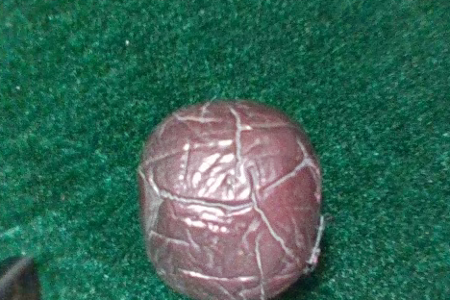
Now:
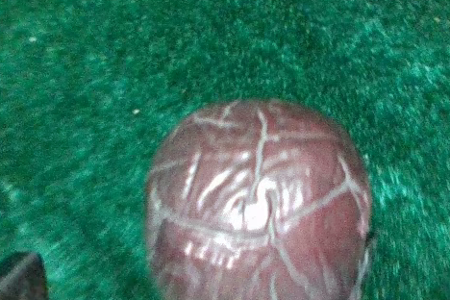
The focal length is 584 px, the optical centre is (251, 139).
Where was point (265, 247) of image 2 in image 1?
moved
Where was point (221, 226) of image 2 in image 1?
moved
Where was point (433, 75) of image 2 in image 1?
out of view
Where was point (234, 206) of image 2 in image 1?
moved
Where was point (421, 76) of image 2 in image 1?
out of view
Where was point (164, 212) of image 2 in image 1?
moved
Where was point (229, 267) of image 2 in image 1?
moved
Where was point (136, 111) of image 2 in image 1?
out of view
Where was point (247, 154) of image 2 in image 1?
moved
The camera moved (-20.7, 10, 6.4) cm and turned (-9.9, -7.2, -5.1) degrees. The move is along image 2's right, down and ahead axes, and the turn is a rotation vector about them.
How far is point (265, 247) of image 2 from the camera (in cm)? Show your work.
Match in image 1: it moved, so can't triangulate
Depth ≈ 11.6 cm
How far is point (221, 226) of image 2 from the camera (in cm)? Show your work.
Match in image 1: it moved, so can't triangulate
Depth ≈ 11.7 cm
